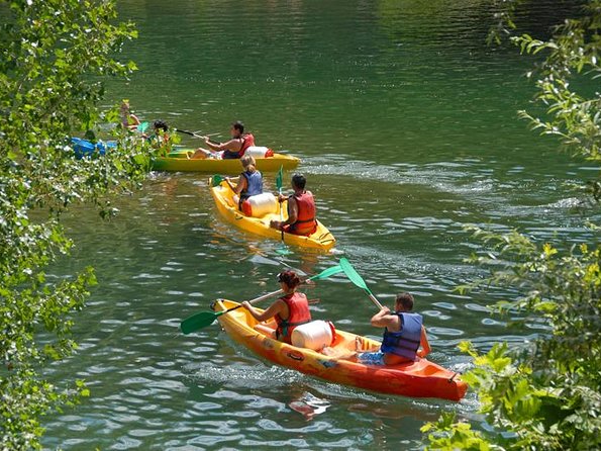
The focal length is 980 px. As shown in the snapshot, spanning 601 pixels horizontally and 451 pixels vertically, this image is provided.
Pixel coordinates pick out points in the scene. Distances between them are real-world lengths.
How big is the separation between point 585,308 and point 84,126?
4740mm

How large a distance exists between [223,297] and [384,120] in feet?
46.7

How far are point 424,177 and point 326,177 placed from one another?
86.9 inches

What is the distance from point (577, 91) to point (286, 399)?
20976 mm

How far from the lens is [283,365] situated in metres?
12.5

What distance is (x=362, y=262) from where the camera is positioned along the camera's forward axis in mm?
16057

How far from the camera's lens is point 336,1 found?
2342 inches

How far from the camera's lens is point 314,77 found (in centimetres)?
3572

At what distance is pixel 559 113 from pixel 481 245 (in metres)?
10.0

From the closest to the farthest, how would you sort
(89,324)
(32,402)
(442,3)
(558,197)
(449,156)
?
(32,402)
(89,324)
(558,197)
(449,156)
(442,3)

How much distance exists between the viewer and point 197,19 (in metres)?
52.1

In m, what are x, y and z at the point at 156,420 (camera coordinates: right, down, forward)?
(-1.62, 2.19, 11.01)

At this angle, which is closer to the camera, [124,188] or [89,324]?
[124,188]

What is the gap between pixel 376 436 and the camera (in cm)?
1059

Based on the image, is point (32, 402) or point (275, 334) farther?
point (275, 334)

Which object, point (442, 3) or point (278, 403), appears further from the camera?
point (442, 3)

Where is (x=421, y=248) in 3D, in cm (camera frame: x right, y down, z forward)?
(205, 38, 1652)

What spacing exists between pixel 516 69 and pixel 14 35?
2907cm

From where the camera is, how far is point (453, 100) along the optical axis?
98.9ft

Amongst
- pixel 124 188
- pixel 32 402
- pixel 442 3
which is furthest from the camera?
pixel 442 3

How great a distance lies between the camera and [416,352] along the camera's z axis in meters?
11.8

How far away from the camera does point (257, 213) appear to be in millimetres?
18426

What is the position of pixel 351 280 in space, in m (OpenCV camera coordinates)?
(0.77, 0.84, 14.92)
